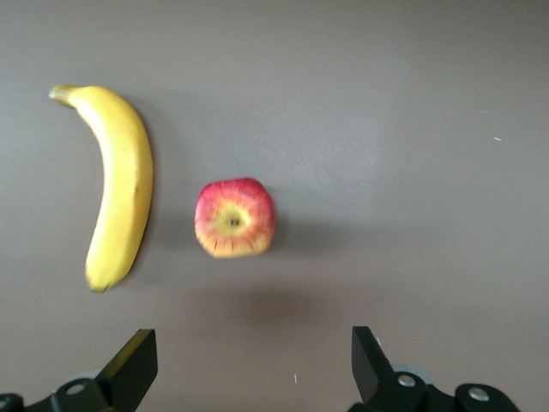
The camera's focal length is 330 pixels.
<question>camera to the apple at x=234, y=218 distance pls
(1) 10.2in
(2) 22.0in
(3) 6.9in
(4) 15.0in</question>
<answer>(1)</answer>
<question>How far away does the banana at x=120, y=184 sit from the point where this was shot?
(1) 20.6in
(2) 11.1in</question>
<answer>(2)</answer>
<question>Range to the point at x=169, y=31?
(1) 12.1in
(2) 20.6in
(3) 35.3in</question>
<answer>(1)</answer>
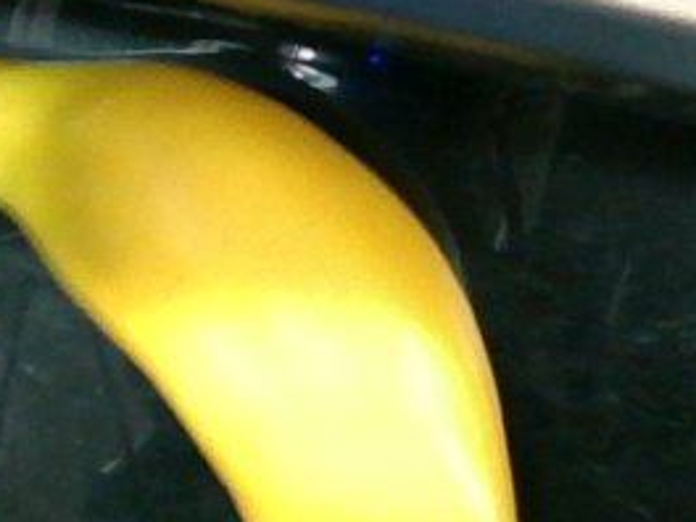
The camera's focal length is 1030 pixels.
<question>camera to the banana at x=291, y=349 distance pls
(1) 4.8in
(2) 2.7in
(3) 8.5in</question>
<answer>(1)</answer>
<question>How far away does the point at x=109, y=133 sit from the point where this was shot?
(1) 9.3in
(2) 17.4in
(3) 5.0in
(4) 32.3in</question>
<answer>(3)</answer>
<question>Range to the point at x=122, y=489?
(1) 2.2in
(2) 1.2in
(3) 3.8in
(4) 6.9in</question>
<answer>(4)</answer>
